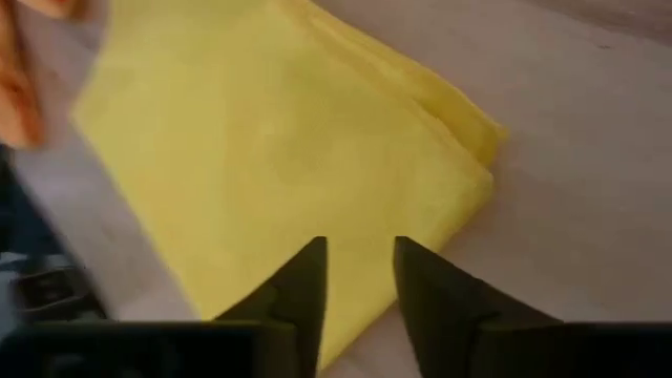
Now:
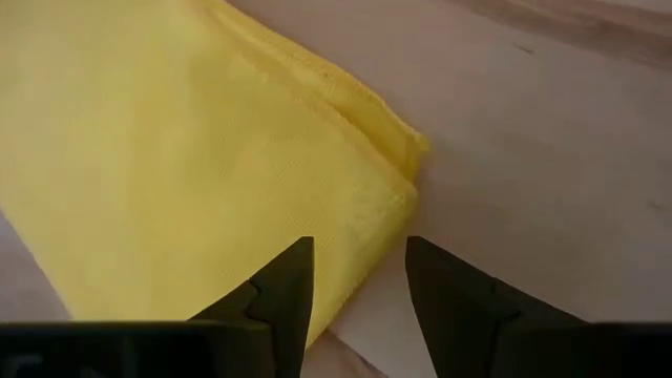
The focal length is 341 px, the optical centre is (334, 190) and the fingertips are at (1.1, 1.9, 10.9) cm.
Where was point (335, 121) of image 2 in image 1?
[416, 113]
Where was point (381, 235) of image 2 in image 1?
[459, 214]
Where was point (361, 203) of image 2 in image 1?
[438, 189]
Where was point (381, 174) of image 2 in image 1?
[457, 161]
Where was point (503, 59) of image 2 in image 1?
[581, 56]
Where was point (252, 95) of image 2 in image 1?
[341, 90]
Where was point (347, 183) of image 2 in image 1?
[425, 170]
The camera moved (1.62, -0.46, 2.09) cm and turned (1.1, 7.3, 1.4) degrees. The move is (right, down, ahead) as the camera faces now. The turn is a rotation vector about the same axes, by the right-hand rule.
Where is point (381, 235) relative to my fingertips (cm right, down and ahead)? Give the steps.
In image 1: (459, 214)
Lens distortion: small
Without the rotation = (459, 214) rotated by (-1.1, -7.3, -1.4) degrees = (412, 217)
Shift in x = 412 − 381 = 31 px
Pixels from centre = 412 − 334 = 78 px
Depth = (focal length × move right − pixels from centre × move ahead) ÷ shift = (341 × 1.62 − 78 × 2.09) ÷ 31 = (552.42 − 163.02) ÷ 31 = 389.4 ÷ 31 = 12.6 cm
Right of the camera = (x − centre x) × depth ÷ focal length = (381 − 334) × 12.6 ÷ 341 = 1.7 cm
Down from the camera = (y − centre y) × depth ÷ focal length = (235 − 190) × 12.6 ÷ 341 = 1.7 cm
From the fingertips = (right, down, depth) − fingertips = (1.7, 1.7, 12.6) − (1.1, 1.9, 10.9) = (0.6, -0.2, 1.7) cm
Between the fingers? no
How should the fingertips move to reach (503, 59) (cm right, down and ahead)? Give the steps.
In image 1: (581, 56)
Lens distortion: small, but the parallax is too slight for a reliable depth
Depth by eye ≈ 10.9 cm
Right of the camera = (x − centre x) × depth ÷ focal length = (503 − 334) × 10.9 ÷ 341 = 5.4 cm
Down from the camera = (y − centre y) × depth ÷ focal length = (59 − 190) × 10.9 ÷ 341 = -4.2 cm
From the fingertips = (right, down, depth) − fingertips = (5.4, -4.2, 10.9) − (1.1, 1.9, 10.9) = (4.3, -6.1, 0.0) cm
Between the fingers? no
